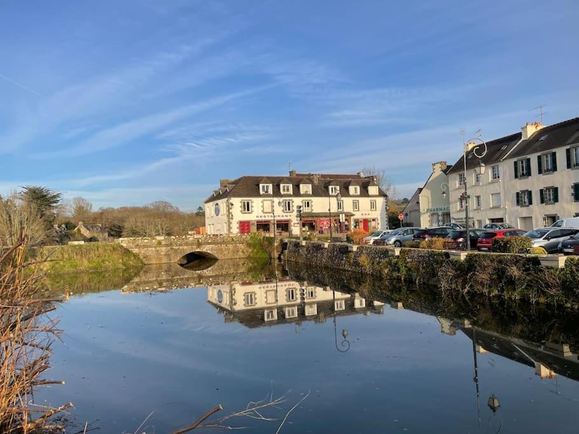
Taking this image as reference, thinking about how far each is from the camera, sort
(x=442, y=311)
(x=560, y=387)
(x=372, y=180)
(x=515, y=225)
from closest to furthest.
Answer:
(x=560, y=387) < (x=442, y=311) < (x=515, y=225) < (x=372, y=180)

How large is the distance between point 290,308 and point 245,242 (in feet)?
78.5

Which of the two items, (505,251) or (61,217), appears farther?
(61,217)

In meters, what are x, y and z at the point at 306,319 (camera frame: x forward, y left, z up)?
(13.12, -0.52, -3.13)

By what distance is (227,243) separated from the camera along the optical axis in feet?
125

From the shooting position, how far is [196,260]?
41.6 metres

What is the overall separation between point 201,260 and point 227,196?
22.1 feet

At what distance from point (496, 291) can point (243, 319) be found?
821 cm

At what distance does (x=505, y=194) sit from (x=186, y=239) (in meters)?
25.7

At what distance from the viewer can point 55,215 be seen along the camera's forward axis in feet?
140

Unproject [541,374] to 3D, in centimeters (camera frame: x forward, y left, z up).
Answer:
(753, -438, -274)

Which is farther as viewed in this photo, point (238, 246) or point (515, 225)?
point (238, 246)

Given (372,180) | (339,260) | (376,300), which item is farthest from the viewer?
(372,180)

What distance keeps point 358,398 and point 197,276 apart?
22.3 metres

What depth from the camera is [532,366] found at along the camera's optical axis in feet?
26.1

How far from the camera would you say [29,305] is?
462 centimetres

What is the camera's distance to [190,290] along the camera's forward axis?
2197 centimetres

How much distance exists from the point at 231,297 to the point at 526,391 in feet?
44.6

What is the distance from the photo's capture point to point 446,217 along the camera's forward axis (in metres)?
39.9

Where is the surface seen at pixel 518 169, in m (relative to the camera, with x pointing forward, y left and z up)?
(31.47, -16.65, 3.47)

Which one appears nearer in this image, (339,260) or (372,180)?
(339,260)

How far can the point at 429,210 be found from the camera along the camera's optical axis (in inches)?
1626

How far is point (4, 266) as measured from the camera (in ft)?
21.4
